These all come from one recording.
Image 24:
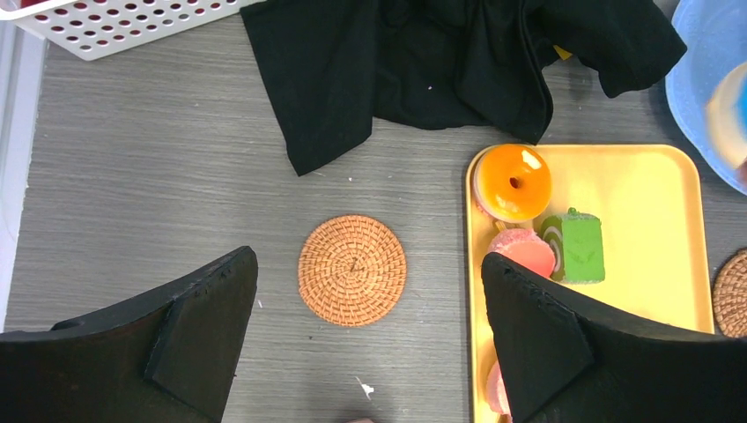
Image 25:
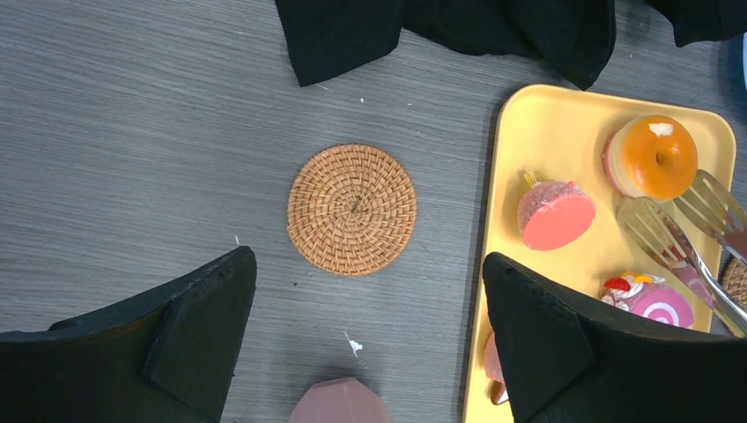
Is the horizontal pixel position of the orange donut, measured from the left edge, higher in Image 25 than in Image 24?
Yes.
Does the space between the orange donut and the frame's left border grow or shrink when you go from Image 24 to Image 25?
Grow.
